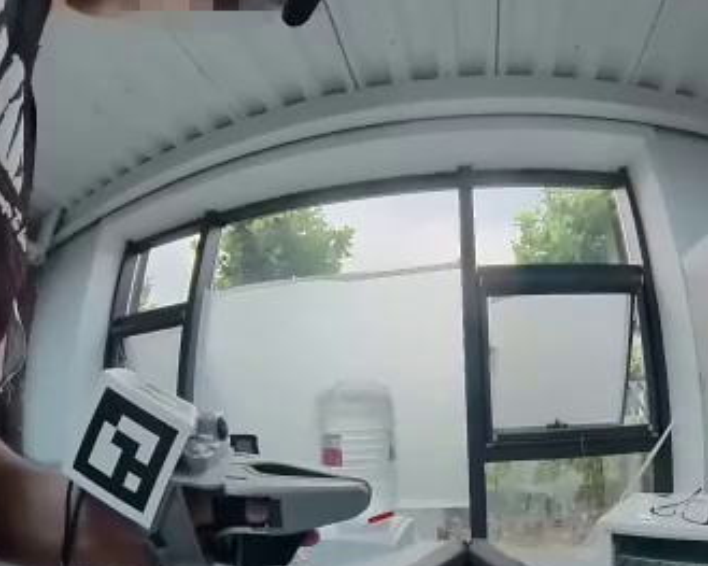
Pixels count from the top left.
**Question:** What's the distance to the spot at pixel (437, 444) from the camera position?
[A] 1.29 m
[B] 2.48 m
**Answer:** [A]

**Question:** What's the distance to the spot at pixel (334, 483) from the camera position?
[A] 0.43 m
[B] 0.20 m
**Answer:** [B]

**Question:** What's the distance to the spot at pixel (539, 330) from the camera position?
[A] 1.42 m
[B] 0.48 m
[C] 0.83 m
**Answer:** [A]

